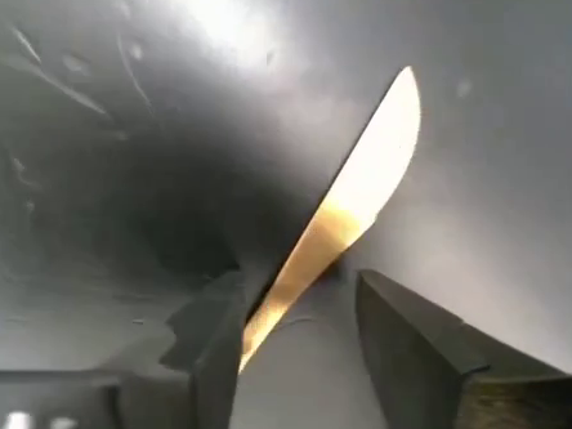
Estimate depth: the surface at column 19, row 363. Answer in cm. I'd estimate 10.7 cm.
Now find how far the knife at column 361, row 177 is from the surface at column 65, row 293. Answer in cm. That's roughly 8.5 cm.
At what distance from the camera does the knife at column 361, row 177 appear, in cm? It's about 11.7 cm away.
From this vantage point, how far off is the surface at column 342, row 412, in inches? Somewhere near 5.3 in.
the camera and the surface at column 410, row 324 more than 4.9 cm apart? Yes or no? Yes
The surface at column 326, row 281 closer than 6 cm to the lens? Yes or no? No
